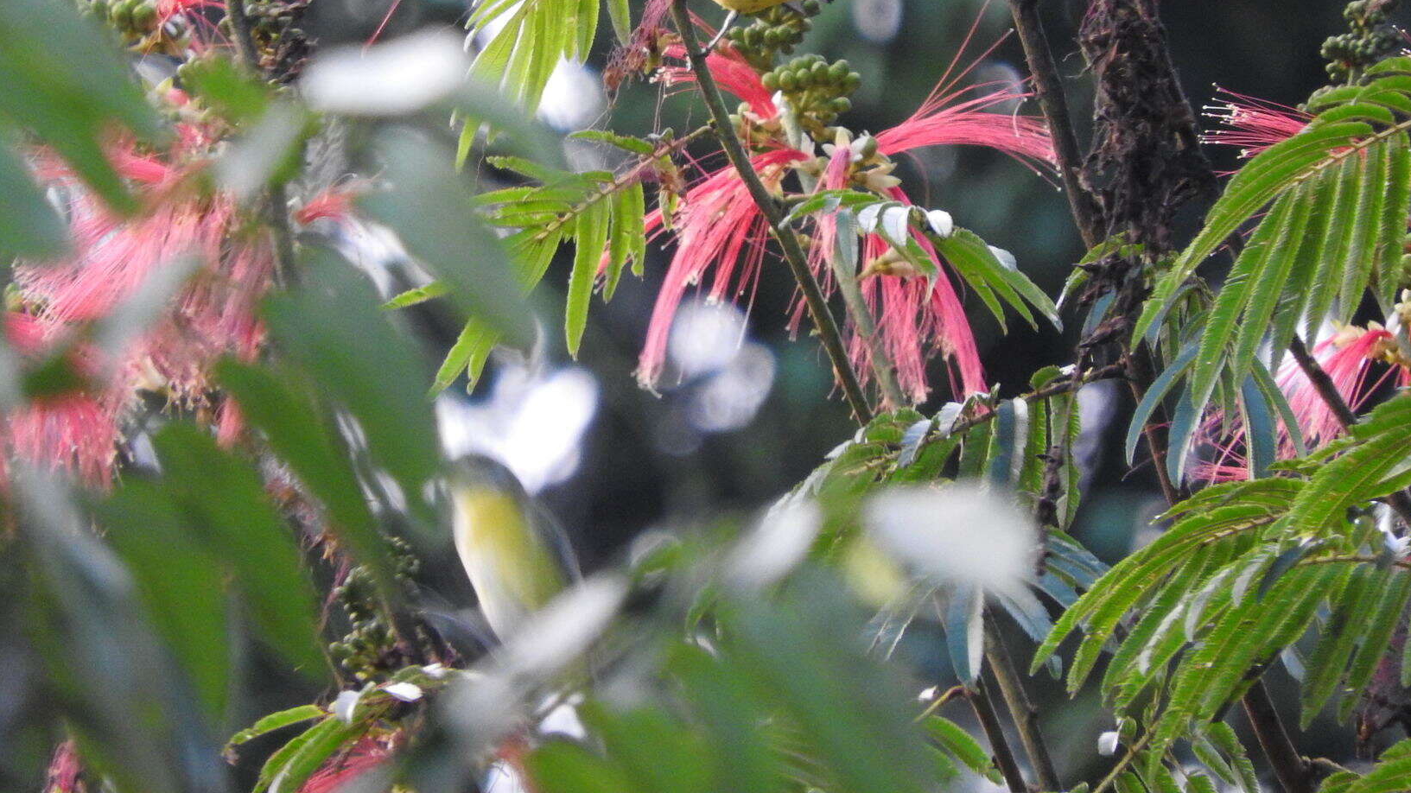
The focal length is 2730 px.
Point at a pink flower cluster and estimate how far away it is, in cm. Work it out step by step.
Location: (886, 284)
Endpoints: (670, 259), (1052, 163)
Apparent size = √((1052 − 670)² + (259 − 163)²) = 394 px
Actual size ≈ 19.5 cm
Depth = focal length × actual size / apparent size = 2730 × 19.5 / 394 = 135.1 cm
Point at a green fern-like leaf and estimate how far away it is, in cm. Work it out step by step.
Location: (559, 224)
Endpoints: (438, 386), (647, 142)
Apparent size = √((647 − 438)² + (386 − 142)²) = 321 px
Actual size ≈ 14.0 cm
Depth = focal length × actual size / apparent size = 2730 × 14.0 / 321 = 119.1 cm
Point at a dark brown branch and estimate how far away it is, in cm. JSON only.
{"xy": [1130, 26], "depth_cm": 115.0}
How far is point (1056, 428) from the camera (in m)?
1.121
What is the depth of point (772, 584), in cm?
67.8
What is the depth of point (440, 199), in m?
0.650
